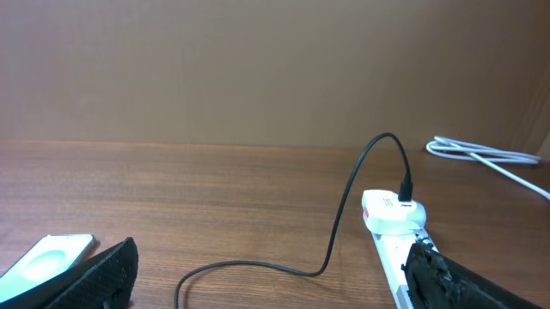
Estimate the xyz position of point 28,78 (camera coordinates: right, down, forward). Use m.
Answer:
(-0.531, -0.165, 0.603)

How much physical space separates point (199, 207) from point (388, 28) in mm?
471

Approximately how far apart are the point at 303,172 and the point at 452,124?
0.355 metres

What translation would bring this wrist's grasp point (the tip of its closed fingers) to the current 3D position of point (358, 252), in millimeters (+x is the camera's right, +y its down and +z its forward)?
(109, 89, 253)

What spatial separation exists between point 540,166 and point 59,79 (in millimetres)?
1029

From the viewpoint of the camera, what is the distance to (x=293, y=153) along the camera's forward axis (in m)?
0.610

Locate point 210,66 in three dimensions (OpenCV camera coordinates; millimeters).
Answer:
(-128, -180, 574)

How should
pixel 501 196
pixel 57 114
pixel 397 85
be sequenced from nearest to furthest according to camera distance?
1. pixel 501 196
2. pixel 397 85
3. pixel 57 114

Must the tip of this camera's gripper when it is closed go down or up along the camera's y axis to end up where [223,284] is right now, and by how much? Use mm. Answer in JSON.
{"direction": "down", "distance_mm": 108}

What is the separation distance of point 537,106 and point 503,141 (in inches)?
3.54

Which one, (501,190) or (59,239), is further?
(501,190)

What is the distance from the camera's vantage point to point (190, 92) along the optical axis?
60.0 cm

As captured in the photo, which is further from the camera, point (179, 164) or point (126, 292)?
point (179, 164)

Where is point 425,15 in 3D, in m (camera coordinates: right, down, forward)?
(0.286, -0.257, 0.513)

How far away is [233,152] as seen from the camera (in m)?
0.611

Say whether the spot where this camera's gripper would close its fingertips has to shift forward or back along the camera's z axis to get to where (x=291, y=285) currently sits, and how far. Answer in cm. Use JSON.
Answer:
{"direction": "forward", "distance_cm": 20.8}

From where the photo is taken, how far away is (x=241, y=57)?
0.563 metres

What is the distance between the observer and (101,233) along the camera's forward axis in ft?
1.221

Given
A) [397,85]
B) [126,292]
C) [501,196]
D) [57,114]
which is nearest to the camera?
[126,292]

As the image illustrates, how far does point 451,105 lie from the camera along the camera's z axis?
0.584 m

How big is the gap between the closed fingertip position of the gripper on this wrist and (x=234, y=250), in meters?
0.274

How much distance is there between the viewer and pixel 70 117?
638 mm

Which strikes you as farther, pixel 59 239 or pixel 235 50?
pixel 235 50

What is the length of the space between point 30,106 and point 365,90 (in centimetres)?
75.0

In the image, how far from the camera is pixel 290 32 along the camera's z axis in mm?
537

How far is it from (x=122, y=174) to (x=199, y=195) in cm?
17.2

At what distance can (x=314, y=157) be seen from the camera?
0.593m
